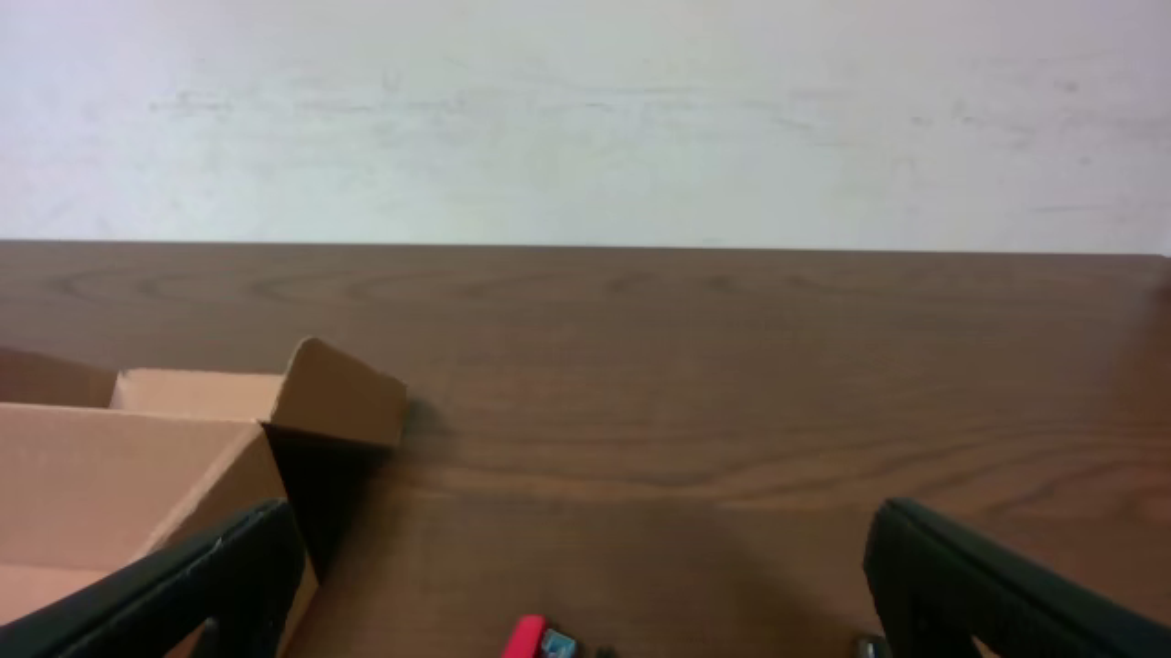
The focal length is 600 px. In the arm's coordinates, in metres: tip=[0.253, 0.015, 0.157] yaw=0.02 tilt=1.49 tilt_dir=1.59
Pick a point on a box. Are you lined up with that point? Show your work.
Box: at (143, 450)
Going straight down, the gripper lands: below the picture
Gap right in the picture ≈ -0.185 m
Gap up in the picture ≈ 0.121 m
Picture right, in the arm's axes = (cos(yaw), sin(yaw)) = (cos(0.02), sin(0.02)) = (1.000, 0.020)
Picture up, in the arm's axes = (-sin(yaw), cos(yaw)) = (-0.020, 1.000)
Move = gap right × picture right + gap up × picture up = -0.185 × (1.000, 0.020) + 0.121 × (-0.020, 1.000) = (-0.187, 0.117) m
Target = tip + move = (0.253, 0.015) + (-0.187, 0.117) = (0.066, 0.132) m
Length of the move = √((-0.187)² + 0.117²) = 0.221 m
Lined up (within 0.02 m)? 0.221 ≥ 0.02, so no
